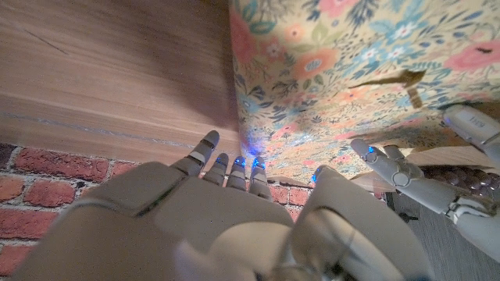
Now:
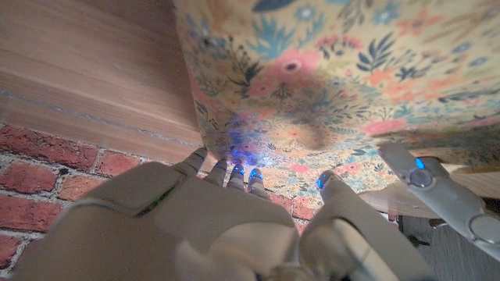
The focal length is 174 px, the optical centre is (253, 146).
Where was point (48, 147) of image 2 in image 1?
[64, 164]
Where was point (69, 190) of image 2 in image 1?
hidden
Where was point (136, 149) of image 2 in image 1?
[143, 157]
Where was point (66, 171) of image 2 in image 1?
[83, 184]
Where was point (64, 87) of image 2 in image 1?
[103, 111]
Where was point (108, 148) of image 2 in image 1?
[117, 160]
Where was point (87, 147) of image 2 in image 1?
[98, 160]
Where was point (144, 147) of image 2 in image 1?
[153, 155]
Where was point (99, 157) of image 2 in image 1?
[110, 168]
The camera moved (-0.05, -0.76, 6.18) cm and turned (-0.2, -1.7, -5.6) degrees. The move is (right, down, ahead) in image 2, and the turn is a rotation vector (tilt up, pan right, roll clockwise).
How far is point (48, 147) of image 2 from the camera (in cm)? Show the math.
In image 1: (64, 164)
Lens distortion: small
With the camera's turn undone = (64, 164) rotated by (0.2, 1.7, 5.6) degrees = (74, 145)
Parallax in x = 74 - 48 = 26 px
Pixels from centre = 74 - 253 = -179 px
Depth = (focal length * move right - pixels from centre * move ahead) / parallax = (174 * (-0.05) - (-179) * 6.18) / 26 = (-8.7 - (-1106.22)) / 26 = 1097.52 / 26 = 42.2 cm
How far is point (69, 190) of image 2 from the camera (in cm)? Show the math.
In image 1: hidden, so can't triangulate
Depth ~ 41.7 cm
